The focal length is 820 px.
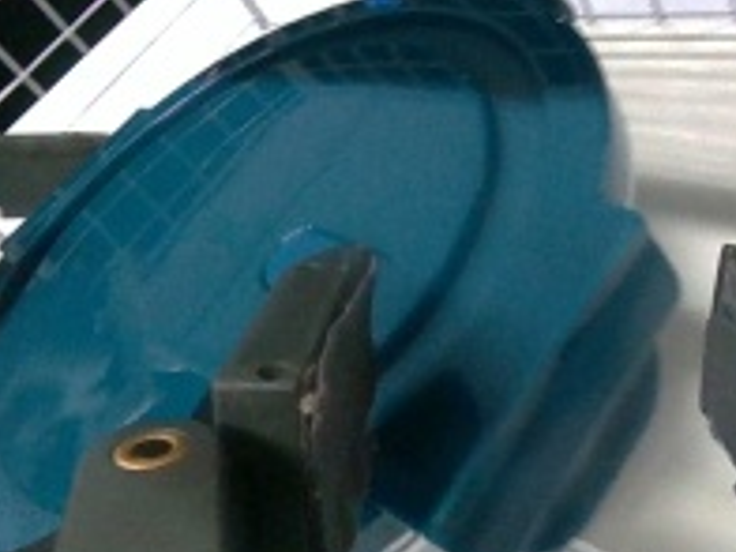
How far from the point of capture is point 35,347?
196 millimetres

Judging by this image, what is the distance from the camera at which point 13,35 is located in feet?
2.276

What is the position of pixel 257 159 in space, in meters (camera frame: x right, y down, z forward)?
(-0.025, -0.027, 0.196)

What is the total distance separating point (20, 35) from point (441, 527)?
70.2cm

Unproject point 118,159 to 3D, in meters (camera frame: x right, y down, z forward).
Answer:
(-0.063, -0.030, 0.216)

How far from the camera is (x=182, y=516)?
6.2 centimetres

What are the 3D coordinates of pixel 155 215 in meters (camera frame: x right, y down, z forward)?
(-0.050, -0.014, 0.203)

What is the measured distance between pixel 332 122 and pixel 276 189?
0.80 inches

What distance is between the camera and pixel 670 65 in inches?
9.05

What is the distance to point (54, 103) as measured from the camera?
1.703 feet

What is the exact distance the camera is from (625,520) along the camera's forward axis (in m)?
0.154

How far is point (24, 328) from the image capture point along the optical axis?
20.3 cm

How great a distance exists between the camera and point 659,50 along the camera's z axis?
23.7 centimetres

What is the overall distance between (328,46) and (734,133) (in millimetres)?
105

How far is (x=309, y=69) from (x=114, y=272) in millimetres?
67

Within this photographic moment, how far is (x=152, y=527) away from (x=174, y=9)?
1.683 ft

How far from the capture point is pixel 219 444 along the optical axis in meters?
0.071
